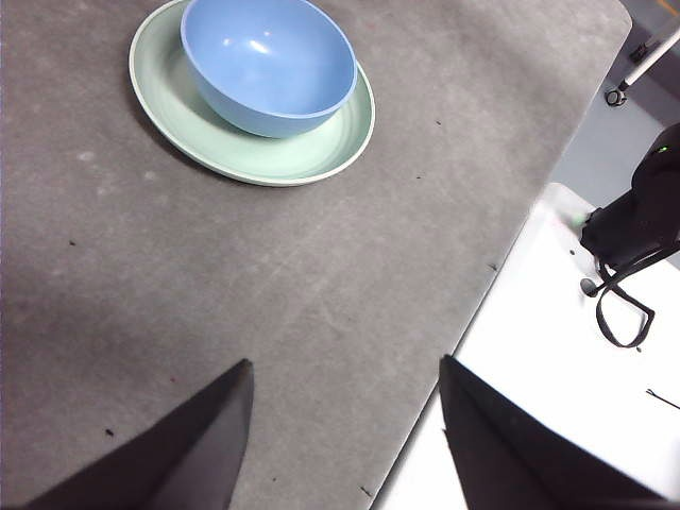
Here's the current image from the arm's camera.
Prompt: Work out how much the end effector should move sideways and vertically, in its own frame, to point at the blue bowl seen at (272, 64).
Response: The gripper should go 6.8 cm to the left and 8.0 cm up.

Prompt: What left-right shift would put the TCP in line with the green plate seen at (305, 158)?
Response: Should be 3.7 cm to the left.

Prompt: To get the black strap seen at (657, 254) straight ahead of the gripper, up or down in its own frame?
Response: You'd move down.

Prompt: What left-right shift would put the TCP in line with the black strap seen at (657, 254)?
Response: Should be 27.0 cm to the right.

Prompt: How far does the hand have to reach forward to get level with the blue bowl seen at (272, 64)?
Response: 35.9 cm or so.

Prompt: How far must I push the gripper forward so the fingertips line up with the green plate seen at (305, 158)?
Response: Still 30.3 cm.

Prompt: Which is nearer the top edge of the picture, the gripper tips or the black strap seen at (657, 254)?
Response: The black strap seen at (657, 254) is closer to the top edge than the gripper tips.

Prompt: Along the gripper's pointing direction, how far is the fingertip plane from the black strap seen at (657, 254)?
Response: Estimated 29.4 cm.

